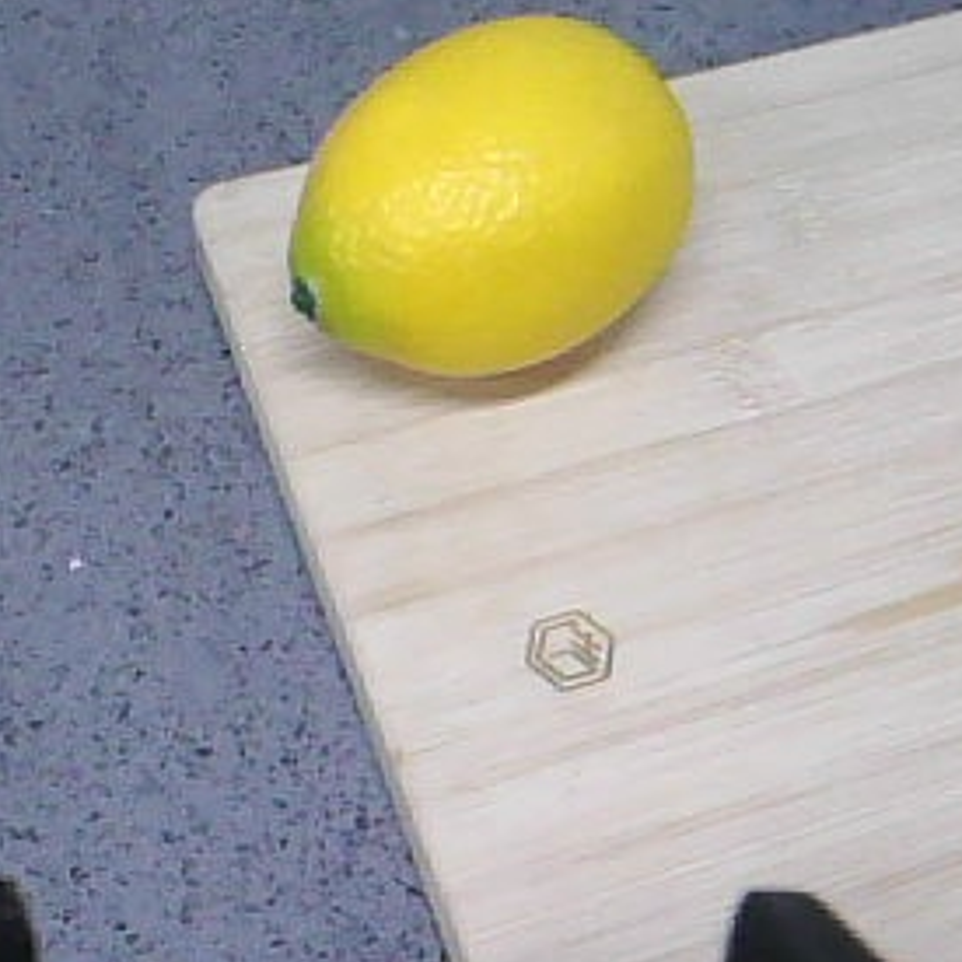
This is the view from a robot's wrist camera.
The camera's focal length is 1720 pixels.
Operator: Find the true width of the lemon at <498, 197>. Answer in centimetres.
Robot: 7.9 cm.
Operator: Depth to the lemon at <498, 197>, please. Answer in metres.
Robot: 0.315 m.
